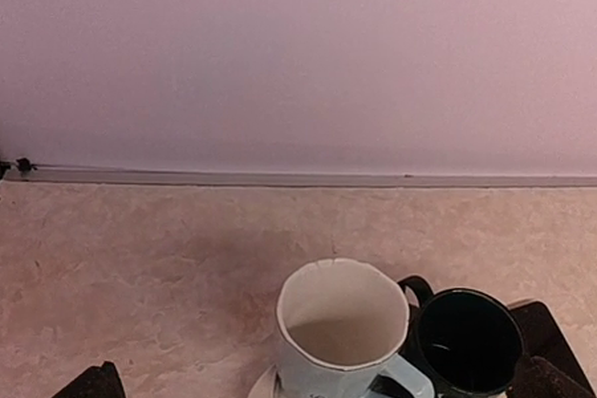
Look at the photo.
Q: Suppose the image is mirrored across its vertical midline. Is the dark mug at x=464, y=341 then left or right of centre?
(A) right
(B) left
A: B
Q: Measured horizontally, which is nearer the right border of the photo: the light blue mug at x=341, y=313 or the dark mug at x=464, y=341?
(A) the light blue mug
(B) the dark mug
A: B
